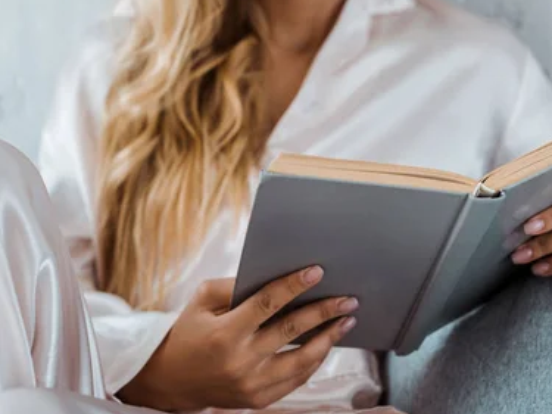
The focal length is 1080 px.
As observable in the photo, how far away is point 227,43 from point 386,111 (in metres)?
0.24

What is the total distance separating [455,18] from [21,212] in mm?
700

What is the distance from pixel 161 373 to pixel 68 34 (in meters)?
0.67

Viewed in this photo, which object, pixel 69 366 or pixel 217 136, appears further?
pixel 217 136

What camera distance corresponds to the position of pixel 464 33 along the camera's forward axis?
1411mm

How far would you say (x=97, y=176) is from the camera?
4.53 ft

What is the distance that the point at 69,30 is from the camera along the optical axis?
5.36 ft

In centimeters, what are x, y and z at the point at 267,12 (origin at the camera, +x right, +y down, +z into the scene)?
(-1, -26, 146)

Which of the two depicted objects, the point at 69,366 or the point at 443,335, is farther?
the point at 443,335

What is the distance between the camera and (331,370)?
1.32 metres

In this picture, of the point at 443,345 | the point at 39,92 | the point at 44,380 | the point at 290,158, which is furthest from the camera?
the point at 39,92

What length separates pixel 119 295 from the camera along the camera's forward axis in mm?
1374

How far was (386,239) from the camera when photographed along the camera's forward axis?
36.8 inches

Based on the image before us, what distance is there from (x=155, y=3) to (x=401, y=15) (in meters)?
0.33

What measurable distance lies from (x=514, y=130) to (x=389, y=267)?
0.49 metres

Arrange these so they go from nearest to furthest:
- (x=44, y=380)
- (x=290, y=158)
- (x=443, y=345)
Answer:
1. (x=290, y=158)
2. (x=44, y=380)
3. (x=443, y=345)

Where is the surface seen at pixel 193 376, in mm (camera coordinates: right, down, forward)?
(-85, 175, 1128)

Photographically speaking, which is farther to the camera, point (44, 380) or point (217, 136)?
point (217, 136)

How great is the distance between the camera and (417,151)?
1380mm

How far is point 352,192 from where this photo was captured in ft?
2.84

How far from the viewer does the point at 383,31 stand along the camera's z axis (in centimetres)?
142

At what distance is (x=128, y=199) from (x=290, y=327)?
1.39 feet

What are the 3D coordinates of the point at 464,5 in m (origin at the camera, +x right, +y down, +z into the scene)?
(0.29, -0.31, 1.62)
